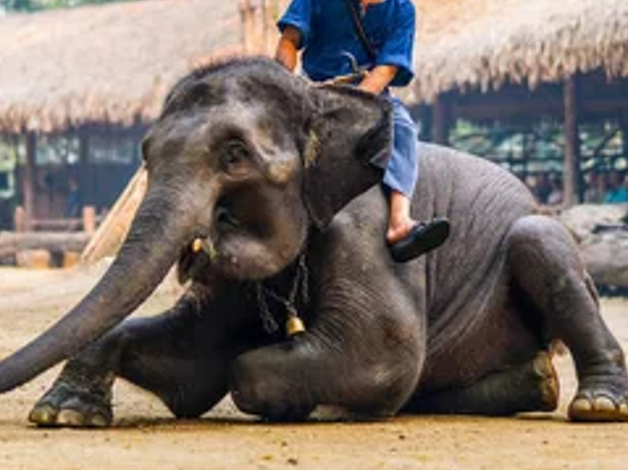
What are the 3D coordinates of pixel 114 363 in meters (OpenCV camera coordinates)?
(-0.72, 0.47, 5.98)

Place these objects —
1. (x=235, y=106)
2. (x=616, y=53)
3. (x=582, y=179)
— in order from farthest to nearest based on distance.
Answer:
(x=582, y=179) > (x=616, y=53) > (x=235, y=106)

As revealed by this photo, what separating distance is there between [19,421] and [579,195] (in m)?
15.0

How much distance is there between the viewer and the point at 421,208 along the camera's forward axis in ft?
21.5

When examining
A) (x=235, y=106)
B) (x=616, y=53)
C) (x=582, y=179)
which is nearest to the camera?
(x=235, y=106)

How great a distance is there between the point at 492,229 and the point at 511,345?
48cm

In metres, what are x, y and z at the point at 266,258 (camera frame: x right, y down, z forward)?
(-0.17, 0.08, 5.75)

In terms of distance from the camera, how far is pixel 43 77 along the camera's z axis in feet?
93.3

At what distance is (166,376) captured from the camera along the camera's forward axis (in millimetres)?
6138

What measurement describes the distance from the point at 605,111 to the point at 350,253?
17431 mm

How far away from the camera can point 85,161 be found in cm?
3100

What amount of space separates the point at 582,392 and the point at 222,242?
5.25 ft

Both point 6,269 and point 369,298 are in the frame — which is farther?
point 6,269

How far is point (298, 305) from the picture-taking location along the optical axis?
20.0 feet

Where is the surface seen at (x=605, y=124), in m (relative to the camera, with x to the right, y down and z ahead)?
(4.33, -1.64, 24.39)

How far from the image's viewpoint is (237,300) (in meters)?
6.14

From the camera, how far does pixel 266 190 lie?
18.8 feet

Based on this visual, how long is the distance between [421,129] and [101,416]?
19300 millimetres

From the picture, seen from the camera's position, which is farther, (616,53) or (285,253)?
(616,53)

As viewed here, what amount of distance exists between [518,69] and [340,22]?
41.3ft

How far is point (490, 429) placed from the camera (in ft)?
19.7

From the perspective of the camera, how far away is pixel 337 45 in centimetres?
649
